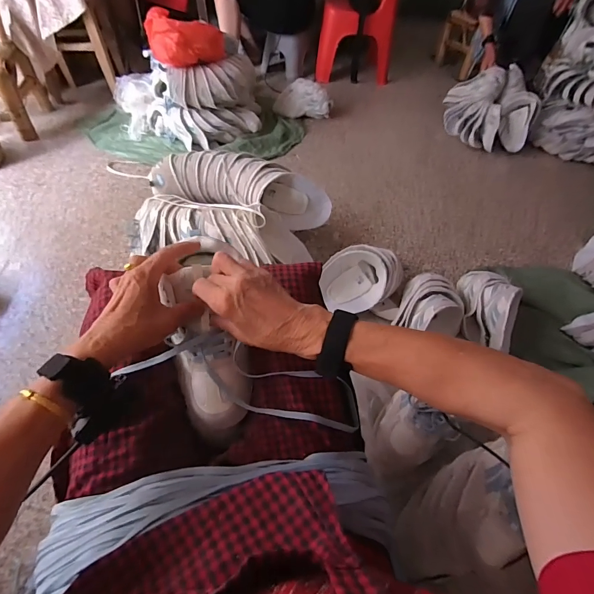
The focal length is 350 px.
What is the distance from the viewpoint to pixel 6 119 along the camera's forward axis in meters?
1.44

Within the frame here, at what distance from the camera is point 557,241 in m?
1.20

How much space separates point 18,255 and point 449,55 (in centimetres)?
241.7

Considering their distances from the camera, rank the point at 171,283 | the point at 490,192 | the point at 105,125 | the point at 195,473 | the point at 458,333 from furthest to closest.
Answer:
the point at 105,125 > the point at 490,192 > the point at 458,333 > the point at 171,283 > the point at 195,473

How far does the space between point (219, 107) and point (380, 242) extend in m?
0.85

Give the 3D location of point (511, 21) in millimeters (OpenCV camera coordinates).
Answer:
(977, -1251, 1602)

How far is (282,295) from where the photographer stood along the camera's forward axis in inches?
14.80

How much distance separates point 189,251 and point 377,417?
0.58 m

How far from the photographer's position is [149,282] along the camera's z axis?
36.7 cm

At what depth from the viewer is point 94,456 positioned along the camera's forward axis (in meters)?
0.37

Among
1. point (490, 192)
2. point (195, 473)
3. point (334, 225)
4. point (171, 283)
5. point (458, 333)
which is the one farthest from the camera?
point (490, 192)

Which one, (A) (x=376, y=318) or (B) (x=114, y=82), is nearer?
(A) (x=376, y=318)

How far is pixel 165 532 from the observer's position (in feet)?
0.98

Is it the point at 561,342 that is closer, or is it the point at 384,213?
the point at 561,342

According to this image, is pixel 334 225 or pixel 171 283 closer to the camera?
pixel 171 283

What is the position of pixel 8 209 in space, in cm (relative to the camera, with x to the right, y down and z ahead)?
(-98.2, -29.9, 119.9)

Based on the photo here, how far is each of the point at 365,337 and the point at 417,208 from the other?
3.505 ft

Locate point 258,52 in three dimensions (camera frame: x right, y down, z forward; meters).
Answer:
(-0.214, -1.346, 1.941)

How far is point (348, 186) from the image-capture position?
1342mm

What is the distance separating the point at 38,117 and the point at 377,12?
5.338 feet

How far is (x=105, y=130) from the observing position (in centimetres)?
151.4

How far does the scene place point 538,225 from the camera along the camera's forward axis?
1221 millimetres

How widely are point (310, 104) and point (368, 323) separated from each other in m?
1.53
